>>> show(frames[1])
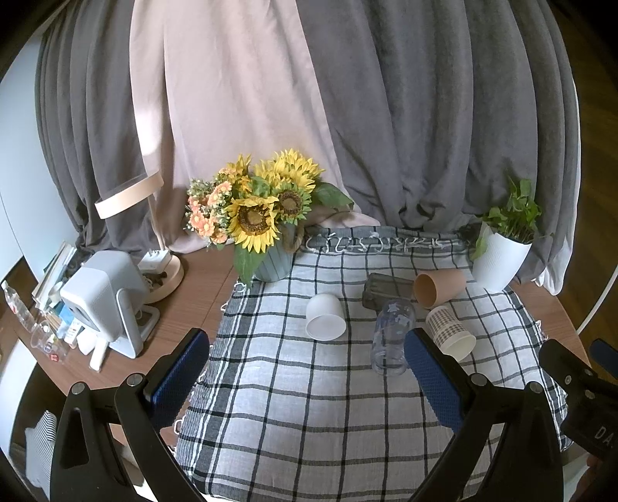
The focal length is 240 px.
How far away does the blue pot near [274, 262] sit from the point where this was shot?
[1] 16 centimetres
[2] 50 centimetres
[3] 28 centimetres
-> 2
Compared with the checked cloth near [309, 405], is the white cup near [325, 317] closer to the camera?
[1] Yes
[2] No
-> 2
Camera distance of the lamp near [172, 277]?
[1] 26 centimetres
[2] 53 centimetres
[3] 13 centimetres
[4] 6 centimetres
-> 2
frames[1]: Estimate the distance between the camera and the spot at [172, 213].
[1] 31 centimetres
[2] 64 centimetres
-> 2
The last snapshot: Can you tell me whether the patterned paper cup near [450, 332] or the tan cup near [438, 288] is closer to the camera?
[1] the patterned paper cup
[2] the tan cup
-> 1
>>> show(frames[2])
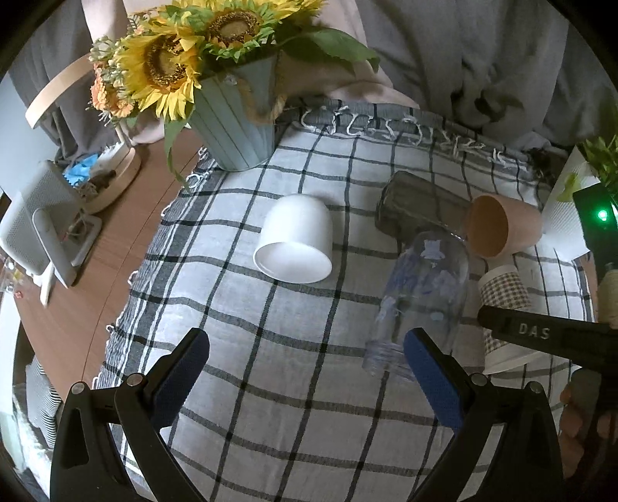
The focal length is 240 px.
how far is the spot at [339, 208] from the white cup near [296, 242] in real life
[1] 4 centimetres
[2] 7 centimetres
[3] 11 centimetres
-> 3
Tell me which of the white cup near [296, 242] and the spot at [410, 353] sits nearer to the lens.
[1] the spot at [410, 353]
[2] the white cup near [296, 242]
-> 1
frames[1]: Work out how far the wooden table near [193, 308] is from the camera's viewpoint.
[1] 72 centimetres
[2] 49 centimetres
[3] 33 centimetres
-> 2
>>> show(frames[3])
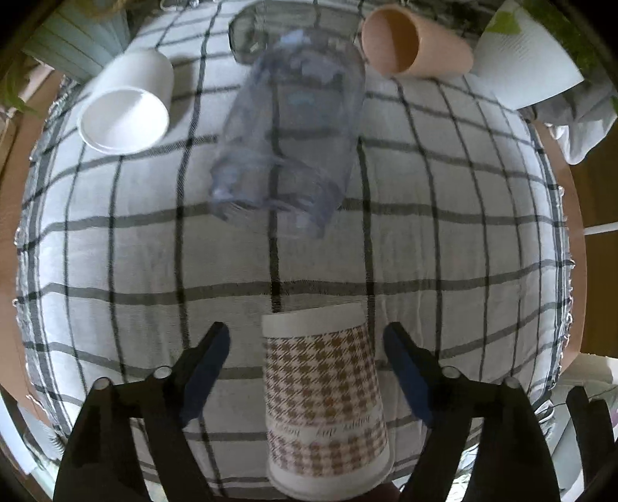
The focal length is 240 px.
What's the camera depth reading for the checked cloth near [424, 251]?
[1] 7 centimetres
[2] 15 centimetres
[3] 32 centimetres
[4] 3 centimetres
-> 2
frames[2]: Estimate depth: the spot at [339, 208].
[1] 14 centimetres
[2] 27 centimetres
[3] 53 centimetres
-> 2
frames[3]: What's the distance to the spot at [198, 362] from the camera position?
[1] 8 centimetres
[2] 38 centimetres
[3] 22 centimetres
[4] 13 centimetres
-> 1
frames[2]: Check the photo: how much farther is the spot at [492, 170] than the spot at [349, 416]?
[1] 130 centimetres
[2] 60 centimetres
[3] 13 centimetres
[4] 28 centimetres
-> 3
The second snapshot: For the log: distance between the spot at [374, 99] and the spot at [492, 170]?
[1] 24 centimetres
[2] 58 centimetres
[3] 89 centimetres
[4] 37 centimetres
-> 1
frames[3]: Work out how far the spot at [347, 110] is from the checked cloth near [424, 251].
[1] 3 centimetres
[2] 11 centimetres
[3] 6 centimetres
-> 2
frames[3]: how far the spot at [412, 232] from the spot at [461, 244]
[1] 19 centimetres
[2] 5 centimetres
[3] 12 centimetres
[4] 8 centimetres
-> 2
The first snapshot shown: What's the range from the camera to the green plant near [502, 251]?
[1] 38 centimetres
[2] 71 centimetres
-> 1
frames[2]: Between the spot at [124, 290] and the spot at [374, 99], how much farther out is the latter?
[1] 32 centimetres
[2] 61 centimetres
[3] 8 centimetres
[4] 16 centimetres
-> 3
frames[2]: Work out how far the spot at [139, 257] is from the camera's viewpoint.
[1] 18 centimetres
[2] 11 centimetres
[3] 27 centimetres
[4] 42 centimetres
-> 3
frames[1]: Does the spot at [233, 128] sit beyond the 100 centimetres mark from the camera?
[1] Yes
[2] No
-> 2
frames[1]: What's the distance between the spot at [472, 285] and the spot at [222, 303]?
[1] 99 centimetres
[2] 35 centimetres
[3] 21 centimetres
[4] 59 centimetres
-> 4
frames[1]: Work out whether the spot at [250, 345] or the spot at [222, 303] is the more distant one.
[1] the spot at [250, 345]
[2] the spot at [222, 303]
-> 2
